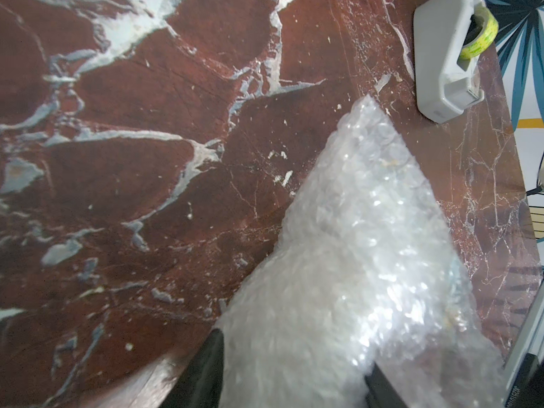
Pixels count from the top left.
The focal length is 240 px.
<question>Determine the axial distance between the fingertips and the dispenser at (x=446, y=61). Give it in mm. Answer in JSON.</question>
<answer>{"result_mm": 207}</answer>
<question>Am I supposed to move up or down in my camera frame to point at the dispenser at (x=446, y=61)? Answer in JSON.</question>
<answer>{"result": "up"}</answer>
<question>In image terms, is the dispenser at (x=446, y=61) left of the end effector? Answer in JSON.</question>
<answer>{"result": false}</answer>
